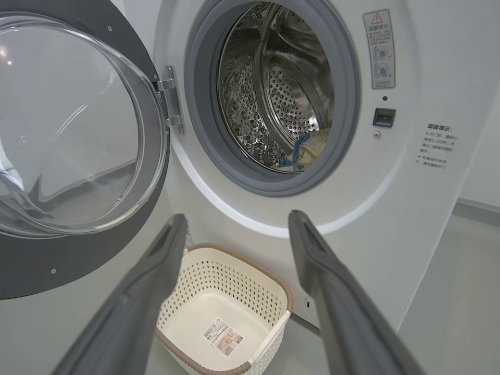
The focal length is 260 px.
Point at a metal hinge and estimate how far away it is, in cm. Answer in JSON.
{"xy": [166, 86], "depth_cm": 51.0}
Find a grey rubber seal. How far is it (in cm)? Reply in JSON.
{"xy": [268, 183], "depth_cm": 48.3}
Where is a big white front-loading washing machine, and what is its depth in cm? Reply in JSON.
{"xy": [189, 113], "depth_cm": 52.6}
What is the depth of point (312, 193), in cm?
42.6
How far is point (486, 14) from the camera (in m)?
0.207
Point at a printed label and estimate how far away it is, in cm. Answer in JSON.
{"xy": [222, 336], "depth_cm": 55.8}
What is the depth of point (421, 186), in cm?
29.8
